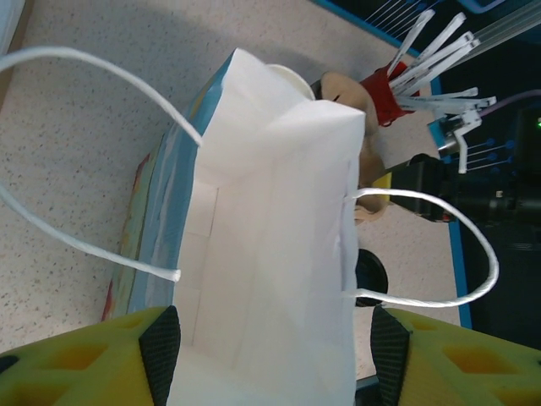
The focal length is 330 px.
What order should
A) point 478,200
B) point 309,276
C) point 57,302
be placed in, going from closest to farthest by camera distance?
point 309,276, point 57,302, point 478,200

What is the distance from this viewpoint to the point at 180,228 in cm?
16.3

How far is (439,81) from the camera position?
90.6 centimetres

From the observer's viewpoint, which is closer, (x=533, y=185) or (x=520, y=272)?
(x=533, y=185)

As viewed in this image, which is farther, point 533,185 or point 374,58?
point 374,58

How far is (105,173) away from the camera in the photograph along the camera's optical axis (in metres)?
0.387

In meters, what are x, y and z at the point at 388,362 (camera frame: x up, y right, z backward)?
(-0.040, 0.029, -0.081)

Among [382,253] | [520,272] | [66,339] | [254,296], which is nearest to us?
[66,339]

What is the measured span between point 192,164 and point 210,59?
0.382m

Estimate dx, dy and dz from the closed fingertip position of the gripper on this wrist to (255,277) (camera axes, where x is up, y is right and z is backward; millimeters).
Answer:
(-40, -16, -230)

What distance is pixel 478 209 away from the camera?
368mm

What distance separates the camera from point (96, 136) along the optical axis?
38.9cm

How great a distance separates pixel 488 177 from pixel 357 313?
12.39 inches

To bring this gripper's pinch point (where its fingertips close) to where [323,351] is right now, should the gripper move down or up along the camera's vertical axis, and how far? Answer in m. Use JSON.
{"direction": "down", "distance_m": 0.067}

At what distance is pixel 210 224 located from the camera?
45.1cm

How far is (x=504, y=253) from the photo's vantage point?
73.9 cm

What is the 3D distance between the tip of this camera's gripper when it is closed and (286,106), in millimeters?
166

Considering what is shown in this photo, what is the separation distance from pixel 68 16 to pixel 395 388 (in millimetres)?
499

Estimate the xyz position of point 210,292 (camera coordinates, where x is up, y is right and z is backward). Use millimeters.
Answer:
(-118, -78, -433)

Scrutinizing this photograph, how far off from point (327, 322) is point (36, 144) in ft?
1.156

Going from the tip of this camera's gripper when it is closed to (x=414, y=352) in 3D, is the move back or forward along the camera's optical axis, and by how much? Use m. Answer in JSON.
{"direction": "back", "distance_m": 0.027}

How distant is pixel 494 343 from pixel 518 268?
824 mm

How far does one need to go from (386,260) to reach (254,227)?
0.388 metres

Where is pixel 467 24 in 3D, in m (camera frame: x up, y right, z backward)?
(0.423, 0.470, -0.775)

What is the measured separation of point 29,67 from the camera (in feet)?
1.190

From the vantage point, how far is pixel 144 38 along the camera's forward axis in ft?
1.456

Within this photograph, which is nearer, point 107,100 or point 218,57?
point 107,100
